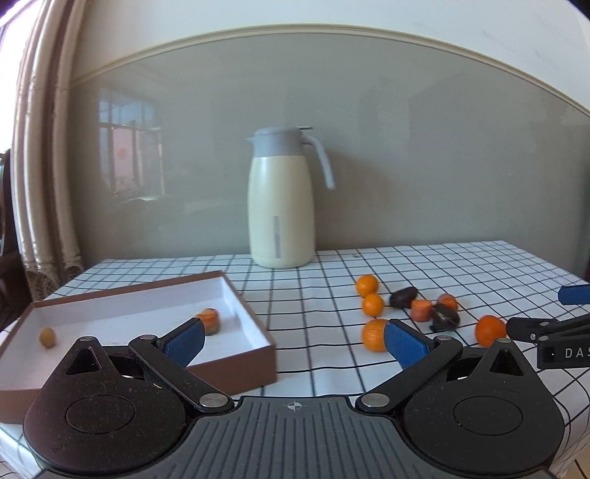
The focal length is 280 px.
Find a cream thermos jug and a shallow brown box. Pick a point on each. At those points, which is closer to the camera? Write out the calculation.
Cream thermos jug: at (282, 199), depth ~ 50.2 cm
Shallow brown box: at (258, 334), depth ~ 27.4 cm
Comparison: 27.4 < 50.2
Closer to the camera: shallow brown box
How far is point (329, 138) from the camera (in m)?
0.60
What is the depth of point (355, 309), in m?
0.38
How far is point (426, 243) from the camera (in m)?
0.67
